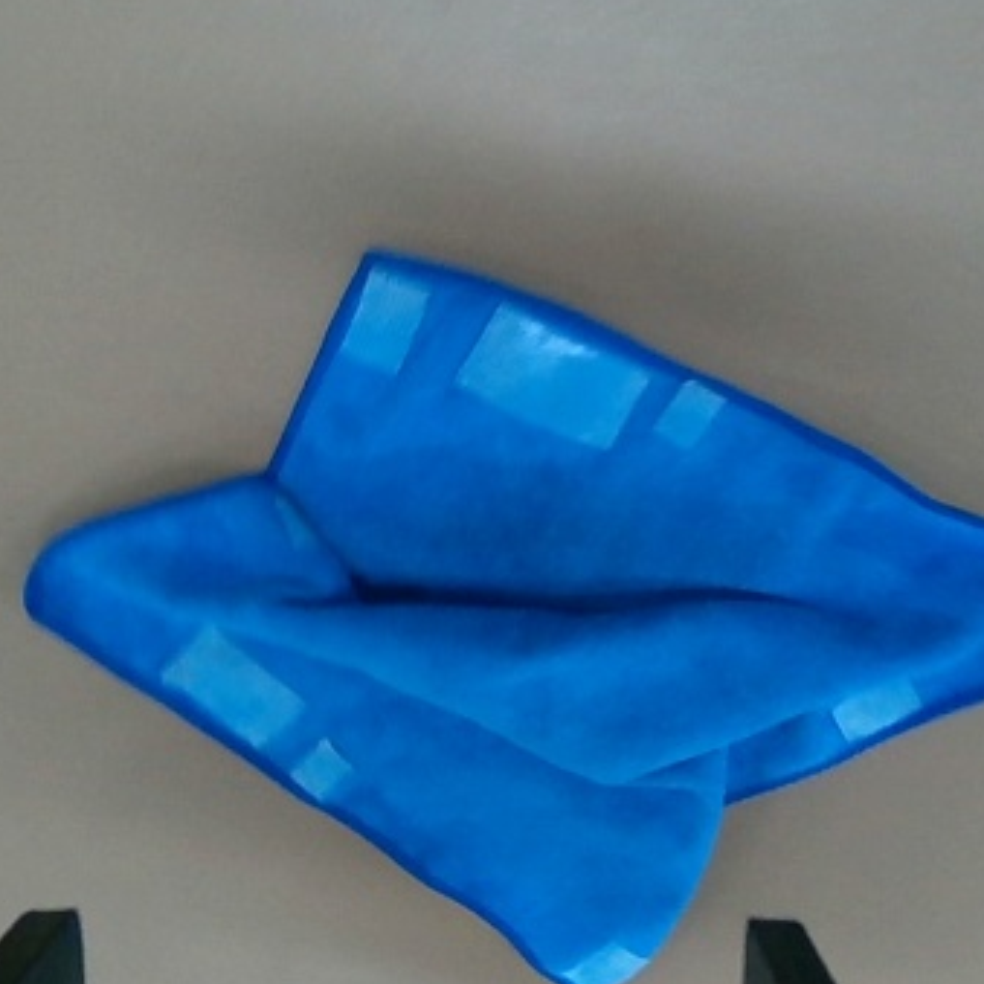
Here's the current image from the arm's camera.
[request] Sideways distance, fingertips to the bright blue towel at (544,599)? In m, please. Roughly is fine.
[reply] 0.03 to the right
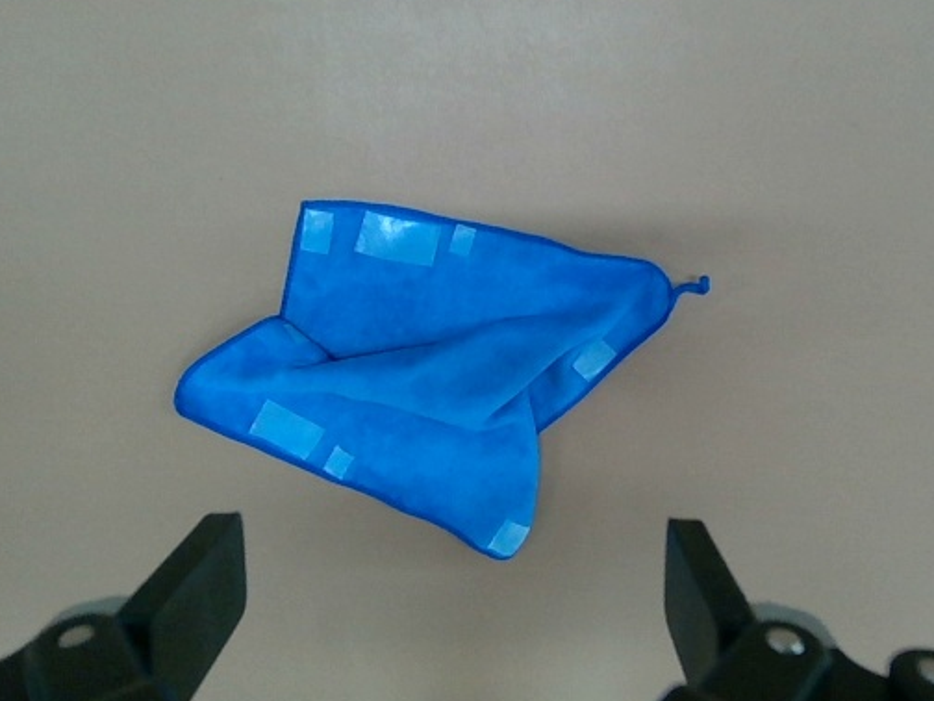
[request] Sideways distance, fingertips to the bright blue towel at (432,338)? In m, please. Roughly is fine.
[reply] 0.04 to the left
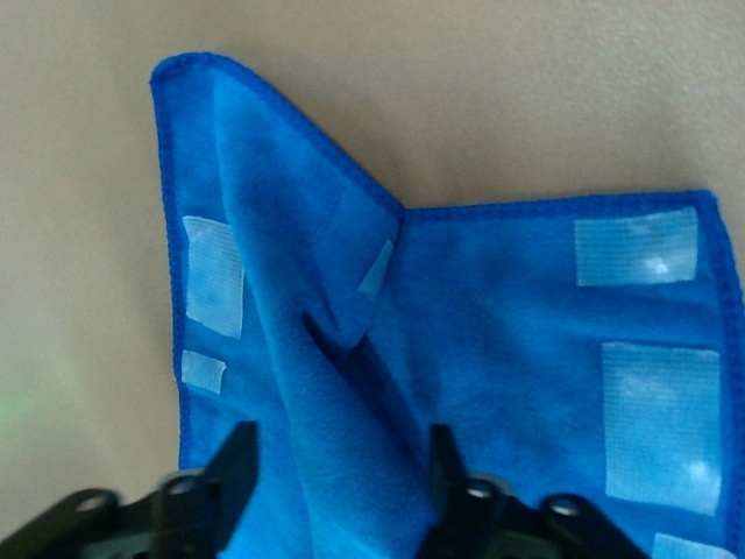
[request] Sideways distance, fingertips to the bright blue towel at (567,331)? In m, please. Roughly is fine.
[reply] 0.07 to the right
